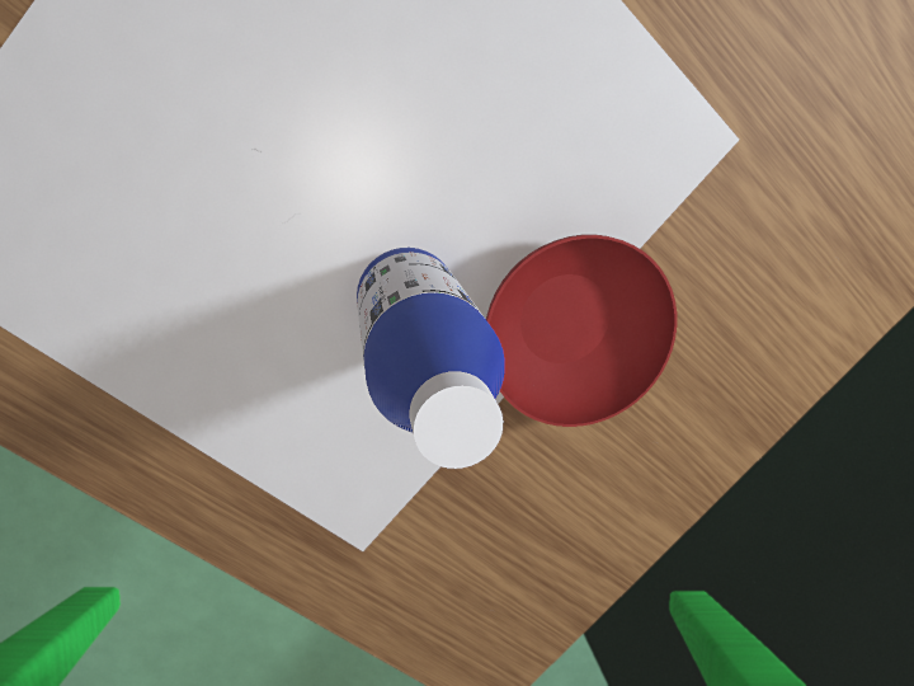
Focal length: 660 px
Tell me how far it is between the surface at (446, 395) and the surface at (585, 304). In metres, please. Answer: Roughly 0.201 metres
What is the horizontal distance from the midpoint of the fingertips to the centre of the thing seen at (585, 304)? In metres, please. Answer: Roughly 0.124 metres
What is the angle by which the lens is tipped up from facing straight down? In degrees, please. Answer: Roughly 21°
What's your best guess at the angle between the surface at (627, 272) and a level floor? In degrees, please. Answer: Roughly 41°
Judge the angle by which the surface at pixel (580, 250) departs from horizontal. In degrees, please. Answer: Roughly 40°
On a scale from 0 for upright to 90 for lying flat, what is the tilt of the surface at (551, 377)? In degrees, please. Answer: Roughly 59°
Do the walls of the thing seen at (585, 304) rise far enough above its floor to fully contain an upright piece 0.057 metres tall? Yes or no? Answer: No
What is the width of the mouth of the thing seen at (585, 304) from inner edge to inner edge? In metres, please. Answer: Roughly 0.108 metres
